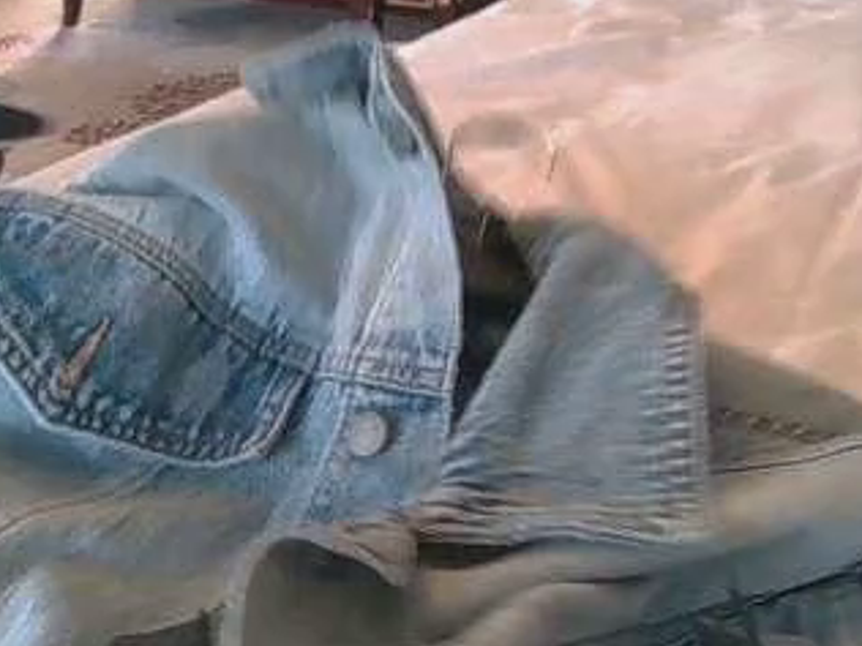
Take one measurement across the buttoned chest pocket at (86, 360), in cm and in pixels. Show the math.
Actual size ~ 8.3 cm
Opposite edges: (40, 419), (174, 253)
Size in pixels = sqrt((174 - 40)**2 + (419 - 253)**2) = 213 px
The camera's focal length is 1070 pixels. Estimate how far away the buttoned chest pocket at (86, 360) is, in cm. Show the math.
Depth = focal length * actual size / size in pixels = 1070 * 8.3 / 213 = 41.7 cm
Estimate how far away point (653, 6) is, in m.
1.10
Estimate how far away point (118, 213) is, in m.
0.42
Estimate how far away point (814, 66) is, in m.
0.86
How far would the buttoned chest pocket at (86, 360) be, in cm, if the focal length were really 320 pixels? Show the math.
Depth = focal length * actual size / size in pixels = 320 * 8.3 / 213 = 12.5 cm
